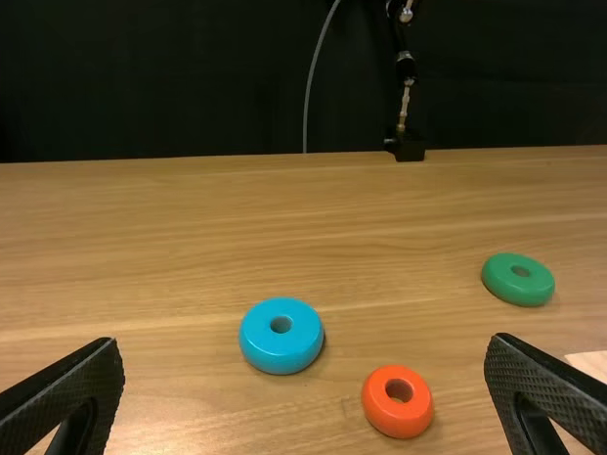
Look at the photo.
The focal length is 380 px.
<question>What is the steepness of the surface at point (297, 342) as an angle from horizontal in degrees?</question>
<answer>2</answer>
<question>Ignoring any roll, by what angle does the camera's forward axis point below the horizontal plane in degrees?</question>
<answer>32</answer>
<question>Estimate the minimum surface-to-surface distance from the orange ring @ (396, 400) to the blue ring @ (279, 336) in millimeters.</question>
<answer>39</answer>
